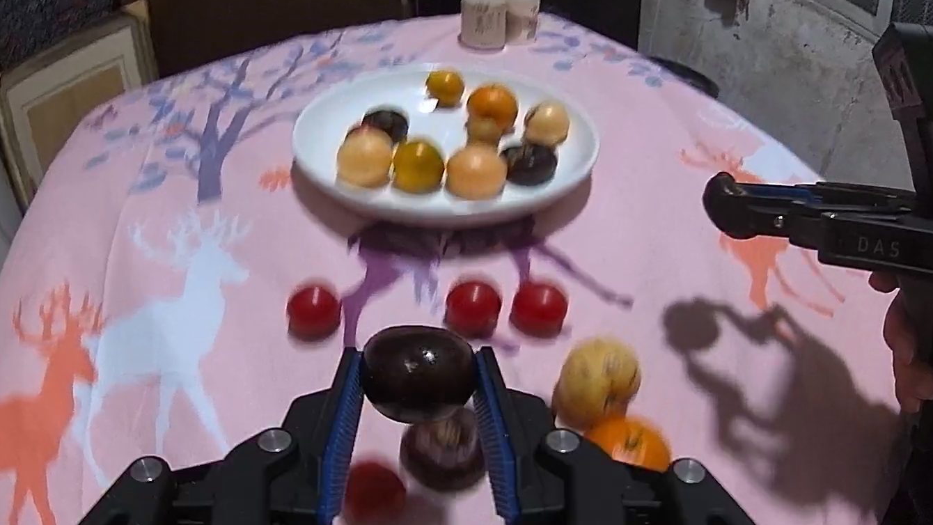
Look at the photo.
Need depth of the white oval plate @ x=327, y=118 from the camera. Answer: 37.5 cm.
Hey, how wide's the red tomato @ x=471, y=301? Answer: 3.0 cm.
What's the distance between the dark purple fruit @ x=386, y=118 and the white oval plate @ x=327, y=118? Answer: 6.0 cm.
